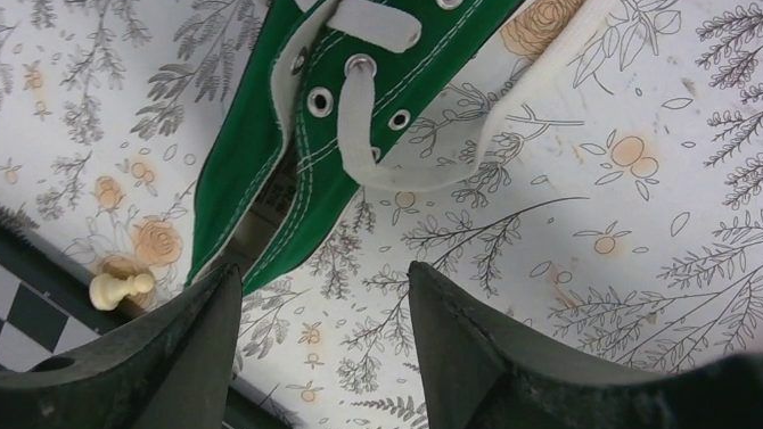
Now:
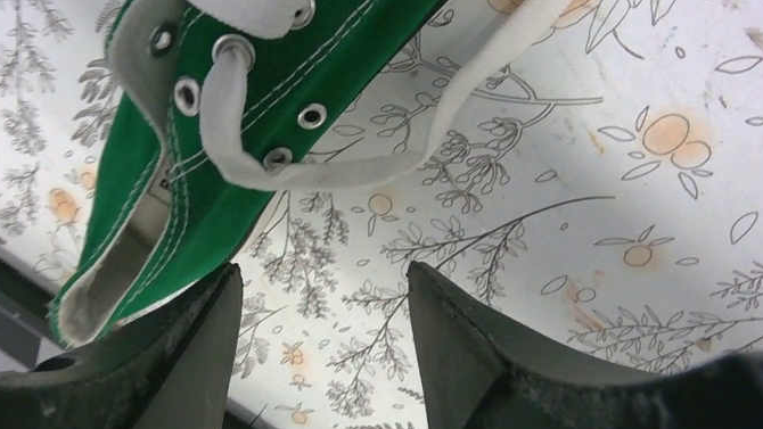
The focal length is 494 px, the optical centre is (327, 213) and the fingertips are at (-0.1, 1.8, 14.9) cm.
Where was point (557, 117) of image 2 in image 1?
[550, 134]
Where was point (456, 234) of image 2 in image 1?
[465, 225]
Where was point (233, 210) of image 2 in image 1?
[334, 199]
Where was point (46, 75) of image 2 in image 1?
[116, 74]
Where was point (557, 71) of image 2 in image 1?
[552, 99]
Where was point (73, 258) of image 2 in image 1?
[109, 243]
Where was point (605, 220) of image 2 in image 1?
[581, 216]
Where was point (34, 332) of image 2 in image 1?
[63, 311]
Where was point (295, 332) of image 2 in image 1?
[315, 313]
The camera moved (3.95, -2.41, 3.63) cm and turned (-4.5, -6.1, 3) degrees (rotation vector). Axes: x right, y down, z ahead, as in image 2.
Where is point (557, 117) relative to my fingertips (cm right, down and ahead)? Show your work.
Match in image 1: (550, 134)
Lens distortion: small
Without the rotation = (550, 134) rotated by (4.5, 6.1, -3) degrees = (615, 74)
Disparity in x = 615 − 557 = 58 px
Pixels from centre = 615 − 327 = 288 px
Depth = (focal length × move right − pixels from centre × move ahead) ÷ disparity = (494 × 3.95 − 288 × 3.63) ÷ 58 = (1951.3 − 1045.44) ÷ 58 = 905.86 ÷ 58 = 15.6 cm
Right of the camera = (x − centre x) × depth ÷ focal length = (557 − 327) × 15.6 ÷ 494 = 7.3 cm
Down from the camera = (y − centre y) × depth ÷ focal length = (117 − 213) × 15.6 ÷ 494 = -3.0 cm
Offset = (right, down, depth) − fingertips = (7.3, -3.0, 15.6) − (-0.1, 1.8, 14.9) = (7.4, -4.8, 0.7) cm
If I closed now, would that point be between the fingertips? no
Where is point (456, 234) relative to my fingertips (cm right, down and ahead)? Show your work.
Match in image 1: (465, 225)
Lens distortion: small
Without the rotation = (465, 225) rotated by (4.5, 6.1, -3) degrees = (523, 177)
Disparity in x = 523 − 456 = 67 px
Pixels from centre = 523 − 327 = 196 px
Depth = (focal length × move right − pixels from centre × move ahead) ÷ disparity = (494 × 3.95 − 196 × 3.63) ÷ 67 = (1951.3 − 711.48) ÷ 67 = 1239.82 ÷ 67 = 18.5 cm
Right of the camera = (x − centre x) × depth ÷ focal length = (456 − 327) × 18.5 ÷ 494 = 4.8 cm
Down from the camera = (y − centre y) × depth ÷ focal length = (234 − 213) × 18.5 ÷ 494 = 0.8 cm
Offset = (right, down, depth) − fingertips = (4.8, 0.8, 18.5) − (-0.1, 1.8, 14.9) = (4.9, -1.0, 3.6) cm
If I closed now, would that point be between the fingertips? no
